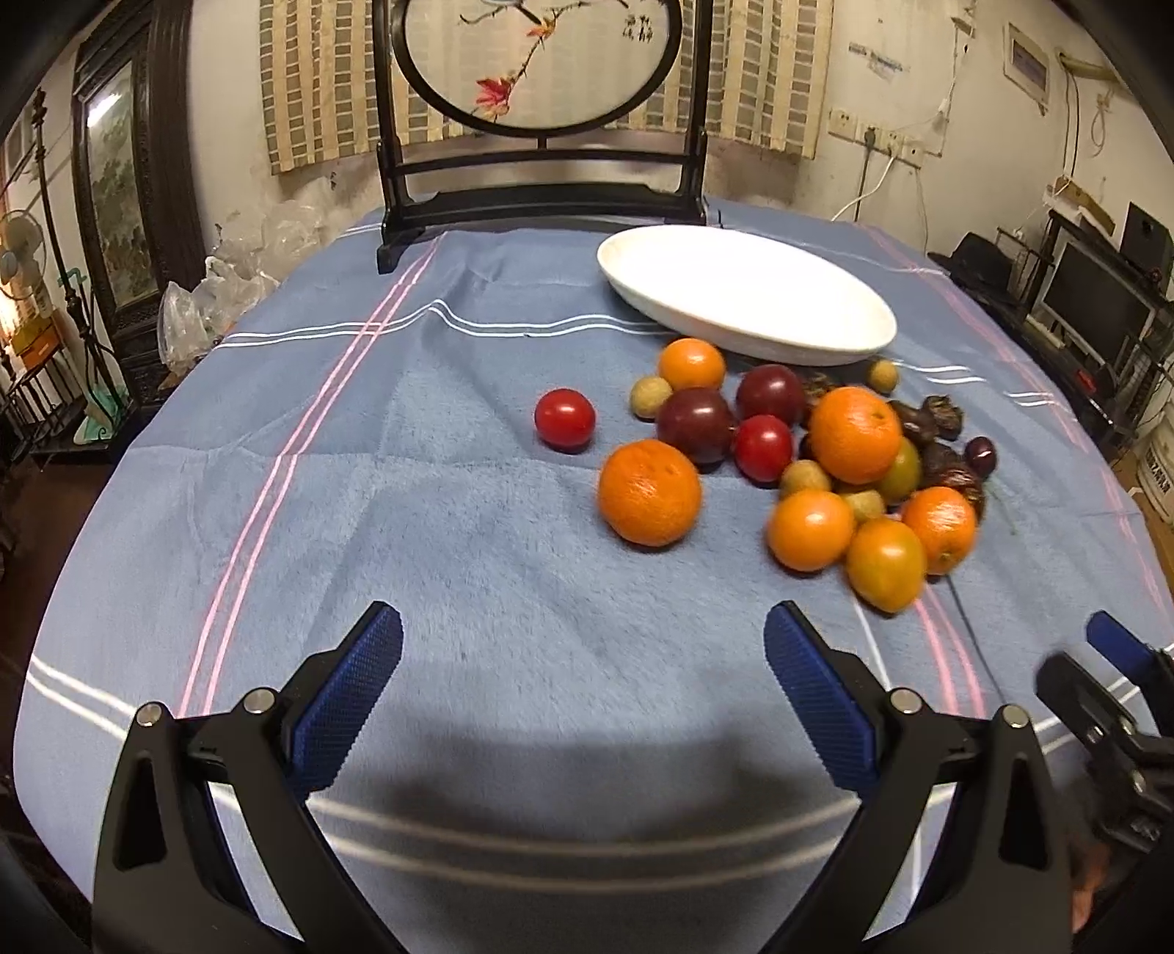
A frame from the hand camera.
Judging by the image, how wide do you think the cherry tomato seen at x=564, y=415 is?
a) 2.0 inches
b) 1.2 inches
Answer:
b
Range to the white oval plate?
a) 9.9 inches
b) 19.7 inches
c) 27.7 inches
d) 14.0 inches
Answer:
d
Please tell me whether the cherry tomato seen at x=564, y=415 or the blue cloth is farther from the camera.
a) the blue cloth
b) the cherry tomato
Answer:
b
